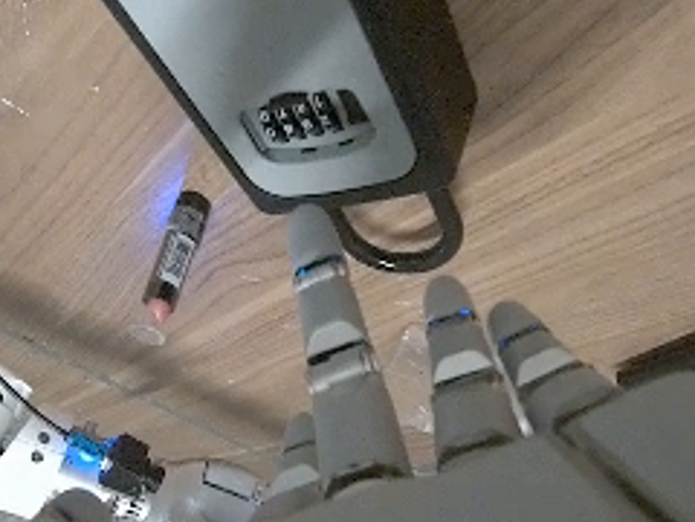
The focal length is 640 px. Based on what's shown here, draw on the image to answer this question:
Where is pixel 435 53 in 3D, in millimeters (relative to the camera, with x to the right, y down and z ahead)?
(27, -60, 220)

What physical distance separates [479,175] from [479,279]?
0.073 m

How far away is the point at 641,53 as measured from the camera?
0.232 m

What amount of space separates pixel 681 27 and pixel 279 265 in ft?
0.723

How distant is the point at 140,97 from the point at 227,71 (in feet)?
0.307

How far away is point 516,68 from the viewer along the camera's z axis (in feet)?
0.799

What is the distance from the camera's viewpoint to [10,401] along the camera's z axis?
1.338ft

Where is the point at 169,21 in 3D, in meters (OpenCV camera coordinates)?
(-0.057, -0.068, 0.203)

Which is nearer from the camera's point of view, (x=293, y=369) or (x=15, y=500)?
(x=15, y=500)

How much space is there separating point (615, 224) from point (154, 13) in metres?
0.207

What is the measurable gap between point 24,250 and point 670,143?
38.4cm

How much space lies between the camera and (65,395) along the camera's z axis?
67.5 centimetres

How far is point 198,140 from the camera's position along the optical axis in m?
0.306

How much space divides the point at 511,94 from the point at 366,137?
0.060m

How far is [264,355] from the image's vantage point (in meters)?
0.481

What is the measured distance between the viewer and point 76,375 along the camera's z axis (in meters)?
0.611

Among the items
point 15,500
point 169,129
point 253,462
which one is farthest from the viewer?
point 253,462

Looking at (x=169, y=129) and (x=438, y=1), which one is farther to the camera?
(x=169, y=129)

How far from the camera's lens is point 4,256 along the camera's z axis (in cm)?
43.7

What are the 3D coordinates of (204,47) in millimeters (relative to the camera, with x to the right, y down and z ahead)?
(-47, -62, 209)

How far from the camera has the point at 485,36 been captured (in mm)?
236

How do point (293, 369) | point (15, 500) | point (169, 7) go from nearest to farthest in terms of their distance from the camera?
point (169, 7) → point (15, 500) → point (293, 369)
